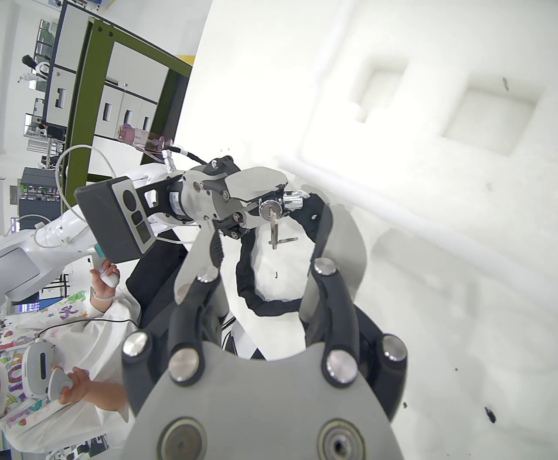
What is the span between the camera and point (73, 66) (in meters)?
1.193

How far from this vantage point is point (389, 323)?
210 millimetres

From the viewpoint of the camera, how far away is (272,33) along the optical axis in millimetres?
302

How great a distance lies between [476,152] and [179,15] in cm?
261.4

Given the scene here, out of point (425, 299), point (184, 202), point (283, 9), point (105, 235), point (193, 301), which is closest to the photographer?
point (193, 301)

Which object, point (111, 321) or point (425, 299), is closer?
point (425, 299)

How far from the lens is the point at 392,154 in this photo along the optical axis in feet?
0.569

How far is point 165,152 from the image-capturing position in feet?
0.876

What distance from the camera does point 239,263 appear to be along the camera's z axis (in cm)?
33.0

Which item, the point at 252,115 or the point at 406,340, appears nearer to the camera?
the point at 406,340

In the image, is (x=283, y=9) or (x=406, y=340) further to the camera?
(x=283, y=9)

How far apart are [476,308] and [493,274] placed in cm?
5.5

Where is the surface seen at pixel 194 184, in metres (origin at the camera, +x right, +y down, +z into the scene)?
(-0.085, -0.042, 0.227)

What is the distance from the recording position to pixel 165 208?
257 millimetres

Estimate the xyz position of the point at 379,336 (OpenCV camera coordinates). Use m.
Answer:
(0.037, 0.039, 0.070)

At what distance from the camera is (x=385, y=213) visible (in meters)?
0.173

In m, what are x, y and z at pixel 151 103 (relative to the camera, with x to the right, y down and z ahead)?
(-0.890, -0.880, 1.490)

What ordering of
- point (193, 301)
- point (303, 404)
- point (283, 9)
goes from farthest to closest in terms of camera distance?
point (283, 9), point (193, 301), point (303, 404)

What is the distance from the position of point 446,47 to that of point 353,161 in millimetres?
111

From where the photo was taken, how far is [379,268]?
0.217m

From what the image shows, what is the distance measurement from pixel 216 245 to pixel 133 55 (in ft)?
5.793

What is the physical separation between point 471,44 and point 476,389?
11.15 inches
